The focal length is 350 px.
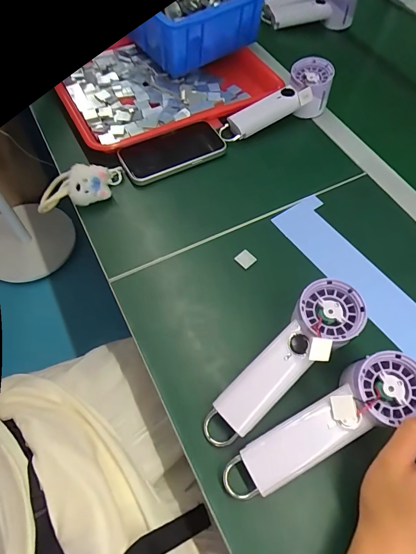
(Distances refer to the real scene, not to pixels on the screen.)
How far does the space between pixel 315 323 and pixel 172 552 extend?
28.6 centimetres

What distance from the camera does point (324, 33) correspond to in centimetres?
67.7

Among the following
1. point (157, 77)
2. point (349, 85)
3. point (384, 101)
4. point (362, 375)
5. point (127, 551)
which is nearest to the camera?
point (362, 375)

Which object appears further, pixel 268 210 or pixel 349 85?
pixel 349 85

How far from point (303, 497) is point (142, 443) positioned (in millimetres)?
208

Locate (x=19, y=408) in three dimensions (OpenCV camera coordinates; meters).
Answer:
(-0.222, 0.155, 0.407)

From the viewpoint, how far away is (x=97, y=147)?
1.543 feet

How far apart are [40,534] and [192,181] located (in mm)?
422

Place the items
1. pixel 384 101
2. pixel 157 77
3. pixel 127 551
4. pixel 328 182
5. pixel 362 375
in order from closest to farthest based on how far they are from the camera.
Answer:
1. pixel 362 375
2. pixel 127 551
3. pixel 328 182
4. pixel 157 77
5. pixel 384 101

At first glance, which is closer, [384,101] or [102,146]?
[102,146]

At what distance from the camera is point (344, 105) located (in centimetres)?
105.9

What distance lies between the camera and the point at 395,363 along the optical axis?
1.028 ft

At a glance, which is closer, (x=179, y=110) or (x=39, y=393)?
(x=39, y=393)

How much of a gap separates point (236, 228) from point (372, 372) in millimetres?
232

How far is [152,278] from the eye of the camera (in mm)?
411

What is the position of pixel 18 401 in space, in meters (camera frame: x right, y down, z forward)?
(-0.228, 0.151, 0.418)

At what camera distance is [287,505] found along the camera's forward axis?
31.2 cm

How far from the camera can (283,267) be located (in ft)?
1.581

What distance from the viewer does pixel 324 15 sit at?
667 mm

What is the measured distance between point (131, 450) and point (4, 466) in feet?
0.465

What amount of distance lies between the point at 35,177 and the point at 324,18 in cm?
97.7

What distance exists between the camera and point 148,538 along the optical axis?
363 mm

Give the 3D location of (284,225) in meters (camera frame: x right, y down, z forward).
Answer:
(0.102, -0.068, 0.459)
